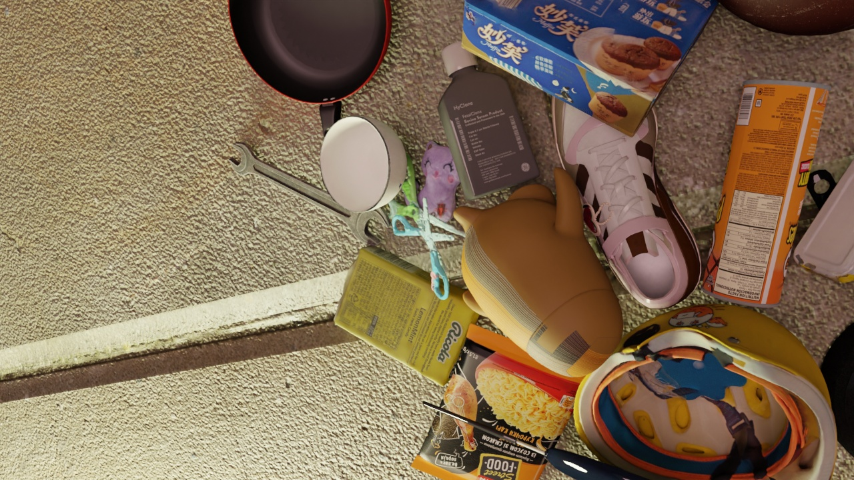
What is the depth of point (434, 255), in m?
0.721
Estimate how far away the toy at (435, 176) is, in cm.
75.9
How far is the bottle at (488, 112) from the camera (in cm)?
70.5
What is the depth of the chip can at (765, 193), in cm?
61.3
